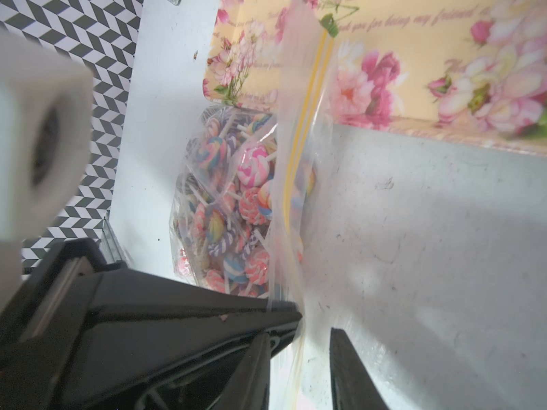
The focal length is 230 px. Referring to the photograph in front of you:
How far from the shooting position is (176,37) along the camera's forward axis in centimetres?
33.9

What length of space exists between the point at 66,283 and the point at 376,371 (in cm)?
14.1

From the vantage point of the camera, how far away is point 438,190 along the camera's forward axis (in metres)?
0.10

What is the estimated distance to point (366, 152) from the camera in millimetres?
122

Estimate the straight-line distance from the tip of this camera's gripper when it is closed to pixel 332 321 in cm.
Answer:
4.3

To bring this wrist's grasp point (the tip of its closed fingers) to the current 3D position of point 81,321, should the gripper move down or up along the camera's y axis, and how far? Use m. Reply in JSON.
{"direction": "up", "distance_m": 0.019}

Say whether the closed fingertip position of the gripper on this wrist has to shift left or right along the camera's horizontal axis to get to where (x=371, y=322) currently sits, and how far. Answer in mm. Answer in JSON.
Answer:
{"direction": "right", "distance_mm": 42}

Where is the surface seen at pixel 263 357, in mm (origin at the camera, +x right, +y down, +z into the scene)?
(-4, 51, 81)

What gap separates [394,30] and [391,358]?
0.15 metres

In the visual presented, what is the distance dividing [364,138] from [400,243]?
5.4 cm

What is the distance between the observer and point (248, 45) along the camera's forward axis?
0.20m

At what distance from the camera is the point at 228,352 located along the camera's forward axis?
0.309 feet

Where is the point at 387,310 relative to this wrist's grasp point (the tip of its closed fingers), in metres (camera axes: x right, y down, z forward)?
(0.047, -0.006, 0.015)

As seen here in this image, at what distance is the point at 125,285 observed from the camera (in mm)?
88

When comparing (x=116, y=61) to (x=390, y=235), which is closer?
(x=390, y=235)

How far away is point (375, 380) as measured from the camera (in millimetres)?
108

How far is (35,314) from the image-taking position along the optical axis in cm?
7.6

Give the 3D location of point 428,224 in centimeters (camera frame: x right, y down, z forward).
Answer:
(6.9, 0.8, 9.9)

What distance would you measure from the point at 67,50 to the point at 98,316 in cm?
61.8

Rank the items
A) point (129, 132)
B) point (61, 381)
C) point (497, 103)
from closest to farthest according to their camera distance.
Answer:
point (61, 381) < point (497, 103) < point (129, 132)

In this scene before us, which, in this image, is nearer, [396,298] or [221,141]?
[396,298]

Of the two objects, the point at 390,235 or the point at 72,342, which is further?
the point at 390,235

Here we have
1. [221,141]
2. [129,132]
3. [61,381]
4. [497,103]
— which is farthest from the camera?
[129,132]

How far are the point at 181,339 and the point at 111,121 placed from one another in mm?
621

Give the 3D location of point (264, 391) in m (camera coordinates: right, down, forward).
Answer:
(-0.003, 0.065, 0.083)

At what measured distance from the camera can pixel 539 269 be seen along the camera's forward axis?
0.247 ft
